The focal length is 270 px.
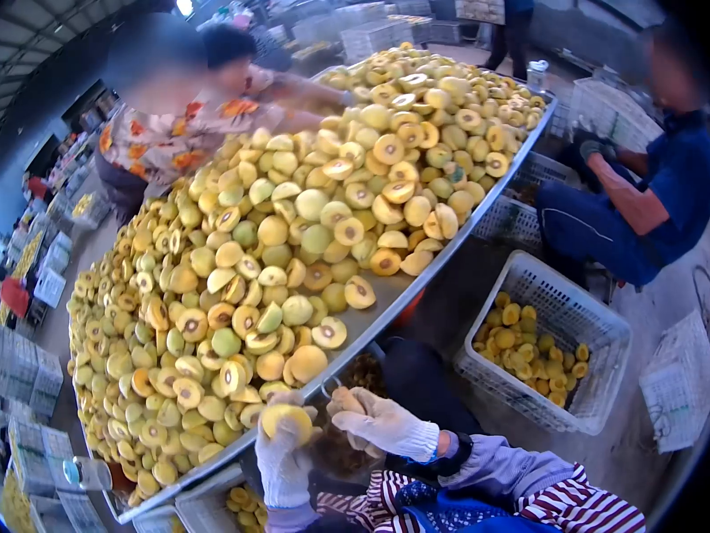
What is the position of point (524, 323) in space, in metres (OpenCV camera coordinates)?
(0.582, 0.192, 0.791)

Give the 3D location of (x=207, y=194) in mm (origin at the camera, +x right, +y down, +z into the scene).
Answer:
(-380, -187, 619)

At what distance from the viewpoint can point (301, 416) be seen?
0.302 metres

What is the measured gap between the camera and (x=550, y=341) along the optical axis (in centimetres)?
79.6

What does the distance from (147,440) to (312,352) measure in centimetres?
47.6

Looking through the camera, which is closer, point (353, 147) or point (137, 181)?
point (353, 147)

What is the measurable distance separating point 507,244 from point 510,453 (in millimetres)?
938

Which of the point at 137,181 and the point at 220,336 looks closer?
the point at 220,336

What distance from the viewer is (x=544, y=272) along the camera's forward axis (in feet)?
2.306

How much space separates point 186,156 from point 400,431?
1.000 metres

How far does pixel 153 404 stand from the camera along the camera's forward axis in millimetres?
430

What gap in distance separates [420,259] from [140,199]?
112.9 centimetres

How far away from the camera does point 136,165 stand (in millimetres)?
714

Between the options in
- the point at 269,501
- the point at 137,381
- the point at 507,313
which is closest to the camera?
the point at 269,501

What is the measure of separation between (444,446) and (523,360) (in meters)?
0.635

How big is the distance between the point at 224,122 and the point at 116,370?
732 mm

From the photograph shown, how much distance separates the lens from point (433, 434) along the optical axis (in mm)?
272

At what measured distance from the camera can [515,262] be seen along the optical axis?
74.3 cm

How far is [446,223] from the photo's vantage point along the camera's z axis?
0.546 metres

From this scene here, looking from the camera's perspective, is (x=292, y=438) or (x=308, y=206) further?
(x=308, y=206)

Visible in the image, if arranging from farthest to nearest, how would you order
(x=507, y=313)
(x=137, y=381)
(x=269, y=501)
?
(x=507, y=313)
(x=137, y=381)
(x=269, y=501)

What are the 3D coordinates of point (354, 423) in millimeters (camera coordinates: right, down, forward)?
(2, 179, 277)

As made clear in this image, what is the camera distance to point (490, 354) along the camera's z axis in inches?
29.30
